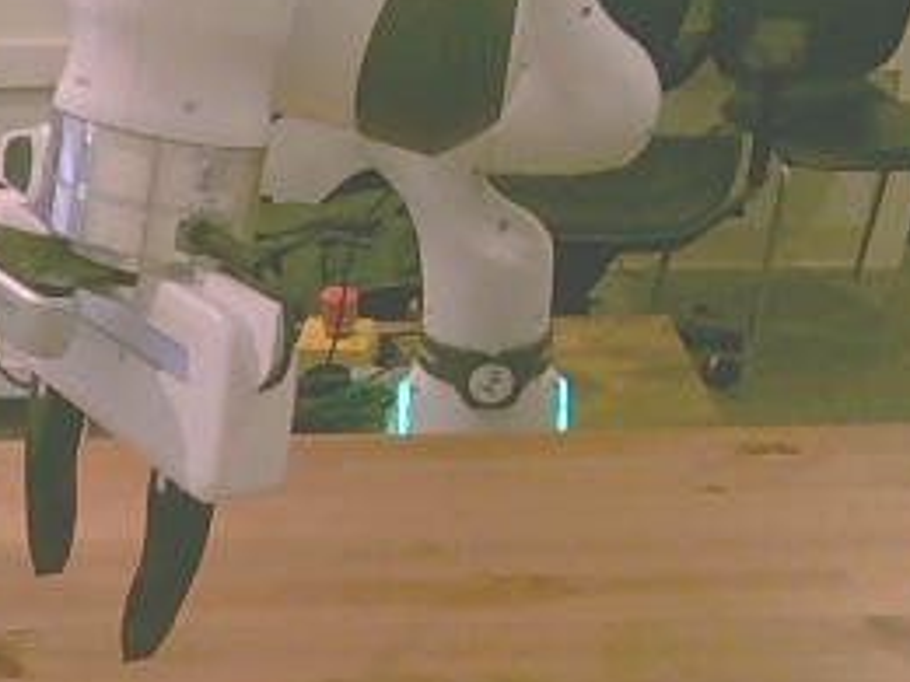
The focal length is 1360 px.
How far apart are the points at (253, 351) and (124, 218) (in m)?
0.074
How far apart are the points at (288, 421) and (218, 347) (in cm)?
4.1
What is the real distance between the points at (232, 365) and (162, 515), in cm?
8.5
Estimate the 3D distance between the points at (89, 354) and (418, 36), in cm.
18.6
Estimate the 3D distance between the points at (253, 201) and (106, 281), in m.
0.067
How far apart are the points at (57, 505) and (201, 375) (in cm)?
16.3
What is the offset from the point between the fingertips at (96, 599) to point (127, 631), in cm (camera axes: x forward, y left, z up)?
-4.4, -2.0, -1.2
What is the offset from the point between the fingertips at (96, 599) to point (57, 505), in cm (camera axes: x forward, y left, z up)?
1.4, 2.0, 4.4
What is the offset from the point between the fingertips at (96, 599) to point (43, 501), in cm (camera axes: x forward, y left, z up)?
0.8, 2.6, 4.6
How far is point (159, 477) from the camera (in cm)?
55.3
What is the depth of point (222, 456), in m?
0.506
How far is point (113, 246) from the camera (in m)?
0.521
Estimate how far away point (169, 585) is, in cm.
58.2
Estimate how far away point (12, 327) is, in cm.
62.9
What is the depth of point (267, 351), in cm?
49.8
